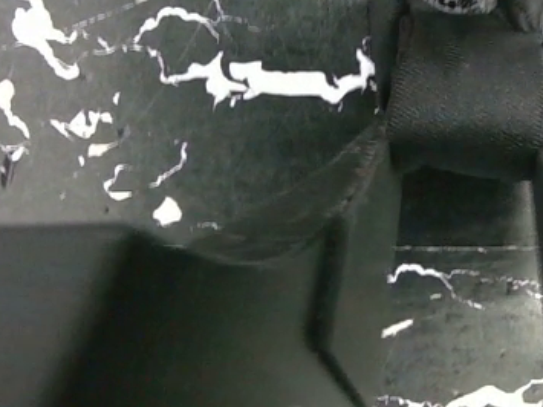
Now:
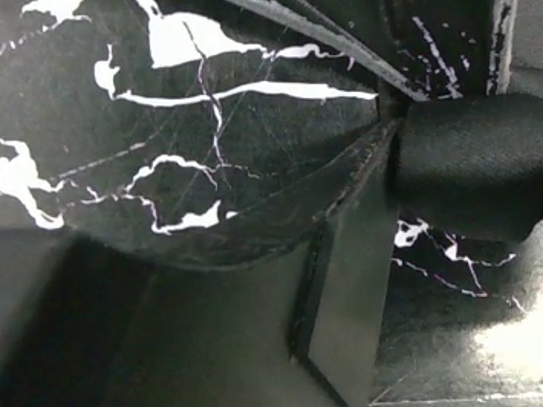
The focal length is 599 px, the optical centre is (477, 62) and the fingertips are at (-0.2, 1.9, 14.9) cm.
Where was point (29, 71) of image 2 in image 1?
out of view
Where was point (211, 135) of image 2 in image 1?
out of view
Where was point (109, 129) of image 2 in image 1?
out of view
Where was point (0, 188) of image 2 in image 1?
[19, 39]
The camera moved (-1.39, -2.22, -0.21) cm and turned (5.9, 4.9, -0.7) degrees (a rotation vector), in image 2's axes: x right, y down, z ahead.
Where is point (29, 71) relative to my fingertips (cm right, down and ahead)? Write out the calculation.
Match in image 1: out of view, so can't triangulate
Depth ≈ 14.0 cm
Right of the camera = (x - centre x) × depth / focal length = (29 - 477) × 14.0 / 599 = -10.5 cm
Down from the camera = (y - centre y) × depth / focal length = (71 - 62) × 14.0 / 599 = 0.2 cm
From the fingertips = (right, down, depth) - fingertips = (-10.5, 0.2, 14.0) - (-0.2, 1.9, 14.9) = (-10.3, -1.7, -0.9) cm
Between the fingers? no
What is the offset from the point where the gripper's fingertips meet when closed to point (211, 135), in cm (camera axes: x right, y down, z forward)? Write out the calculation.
Match in image 1: out of view, so can't triangulate
Depth ≈ 14.6 cm
Right of the camera = (x - centre x) × depth / focal length = (211 - 477) × 14.6 / 599 = -6.5 cm
Down from the camera = (y - centre y) × depth / focal length = (135 - 62) × 14.6 / 599 = 1.8 cm
From the fingertips = (right, down, depth) - fingertips = (-6.5, 1.8, 14.6) - (-0.2, 1.9, 14.9) = (-6.3, -0.1, -0.3) cm
Between the fingers? no
